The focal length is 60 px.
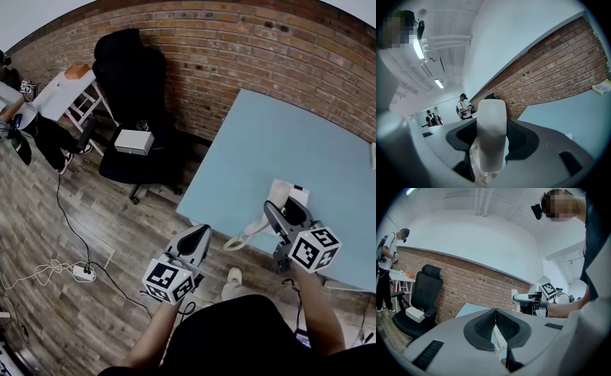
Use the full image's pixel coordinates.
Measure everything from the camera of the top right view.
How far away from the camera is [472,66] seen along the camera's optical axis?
152.9 centimetres

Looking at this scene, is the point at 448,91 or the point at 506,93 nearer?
the point at 506,93

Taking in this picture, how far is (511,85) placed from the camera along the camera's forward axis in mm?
908

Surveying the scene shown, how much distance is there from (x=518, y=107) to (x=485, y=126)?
3.191ft

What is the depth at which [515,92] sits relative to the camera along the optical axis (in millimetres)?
888

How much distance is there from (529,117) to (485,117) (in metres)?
0.596

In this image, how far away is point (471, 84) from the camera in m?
2.161

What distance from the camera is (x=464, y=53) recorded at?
1.833 meters

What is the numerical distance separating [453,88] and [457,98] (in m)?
0.863

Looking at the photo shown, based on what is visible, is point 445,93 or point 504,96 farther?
point 445,93

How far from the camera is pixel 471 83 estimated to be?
6.769 ft

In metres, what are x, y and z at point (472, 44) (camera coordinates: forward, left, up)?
(1.199, 0.568, 1.293)

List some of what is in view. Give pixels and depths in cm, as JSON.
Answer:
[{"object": "single white handset", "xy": [491, 135], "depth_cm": 7.6}]

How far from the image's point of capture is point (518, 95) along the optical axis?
2.815 ft

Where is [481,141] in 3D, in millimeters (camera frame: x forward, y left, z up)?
(72, 20, -80)

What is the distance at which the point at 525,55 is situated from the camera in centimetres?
58.1

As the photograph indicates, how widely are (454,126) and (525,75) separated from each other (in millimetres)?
829

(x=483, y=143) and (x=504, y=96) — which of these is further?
(x=504, y=96)
